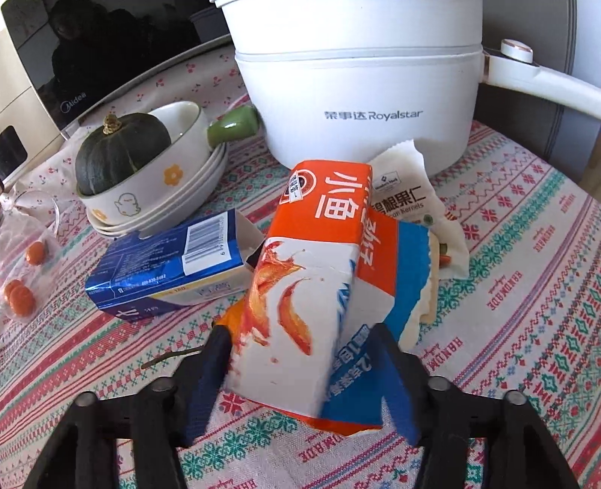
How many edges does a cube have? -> Twelve edges
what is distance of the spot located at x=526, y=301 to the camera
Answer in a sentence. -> It's roughly 128 millimeters from the lens.
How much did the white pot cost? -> The photo can't tell me what the pot cost.
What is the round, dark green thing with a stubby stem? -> It looks like a small squash or pumpkin.
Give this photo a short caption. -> Snack packets on a patterned tablecloth
